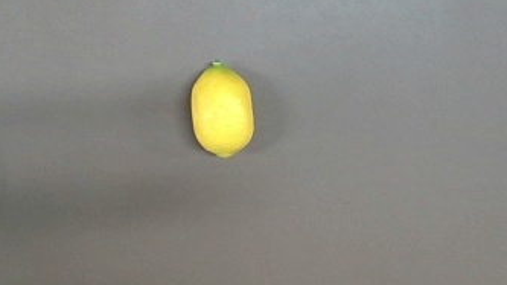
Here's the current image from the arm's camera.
depth at the lemon ... 0.546m
the lemon est. width ... 0.056m
the lemon len ... 0.089m
